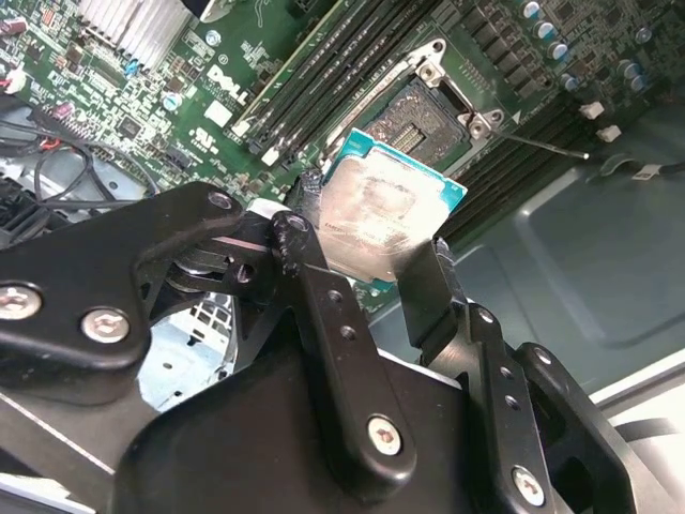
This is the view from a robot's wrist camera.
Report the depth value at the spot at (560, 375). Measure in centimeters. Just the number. 11
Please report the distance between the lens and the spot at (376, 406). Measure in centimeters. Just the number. 7
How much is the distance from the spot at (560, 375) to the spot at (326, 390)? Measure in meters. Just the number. 0.07
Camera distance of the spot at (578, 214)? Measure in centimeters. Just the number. 25
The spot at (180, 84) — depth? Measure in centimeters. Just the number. 25
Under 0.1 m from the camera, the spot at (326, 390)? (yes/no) yes
